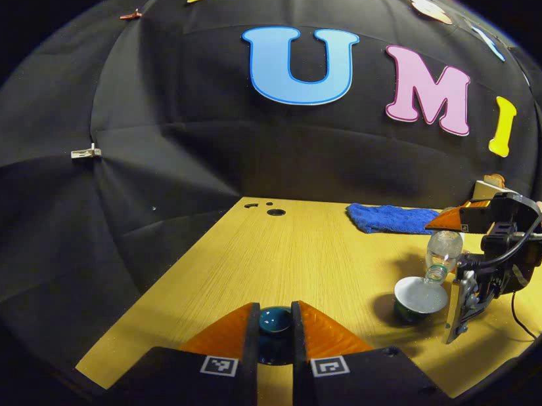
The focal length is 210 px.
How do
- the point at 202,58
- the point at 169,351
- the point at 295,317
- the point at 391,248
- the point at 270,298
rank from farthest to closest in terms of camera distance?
1. the point at 202,58
2. the point at 391,248
3. the point at 270,298
4. the point at 295,317
5. the point at 169,351

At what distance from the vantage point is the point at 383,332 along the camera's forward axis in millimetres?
183

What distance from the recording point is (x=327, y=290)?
11.04 inches

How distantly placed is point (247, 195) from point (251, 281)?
446 millimetres

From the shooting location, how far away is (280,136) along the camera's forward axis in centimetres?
58.5

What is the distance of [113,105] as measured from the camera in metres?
0.419

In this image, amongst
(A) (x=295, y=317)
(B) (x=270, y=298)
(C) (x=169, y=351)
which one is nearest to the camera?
(C) (x=169, y=351)

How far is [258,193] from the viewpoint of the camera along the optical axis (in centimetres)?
70.7

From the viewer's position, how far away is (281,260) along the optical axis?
368mm

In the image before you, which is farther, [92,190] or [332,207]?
[332,207]

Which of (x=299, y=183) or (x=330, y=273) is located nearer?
(x=330, y=273)

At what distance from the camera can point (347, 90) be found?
0.482 metres

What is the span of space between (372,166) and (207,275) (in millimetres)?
577

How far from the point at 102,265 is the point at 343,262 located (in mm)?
649

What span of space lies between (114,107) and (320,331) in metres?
0.719

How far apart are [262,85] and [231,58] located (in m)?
0.142

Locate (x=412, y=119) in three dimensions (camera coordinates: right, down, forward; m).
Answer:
(0.442, -0.302, 0.490)

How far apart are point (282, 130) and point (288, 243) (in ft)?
1.199

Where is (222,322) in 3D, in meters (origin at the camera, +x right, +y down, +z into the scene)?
(-0.029, 0.081, 0.104)

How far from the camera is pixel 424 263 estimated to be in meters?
0.323

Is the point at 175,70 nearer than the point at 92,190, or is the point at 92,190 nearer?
the point at 92,190

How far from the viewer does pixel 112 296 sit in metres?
0.458

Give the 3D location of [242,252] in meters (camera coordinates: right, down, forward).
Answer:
(-0.055, 0.110, 0.392)
